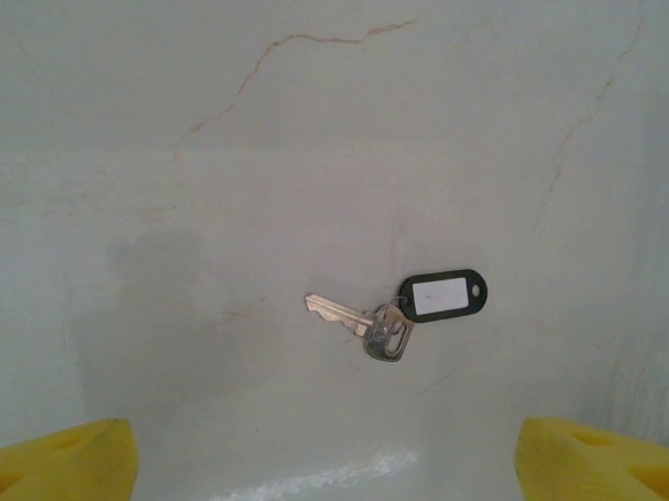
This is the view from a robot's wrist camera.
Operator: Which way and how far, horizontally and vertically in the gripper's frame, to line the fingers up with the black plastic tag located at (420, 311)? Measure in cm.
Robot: right: 4.4 centimetres, down: 3.4 centimetres
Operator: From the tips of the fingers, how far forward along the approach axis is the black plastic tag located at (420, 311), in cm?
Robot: 11.0 centimetres
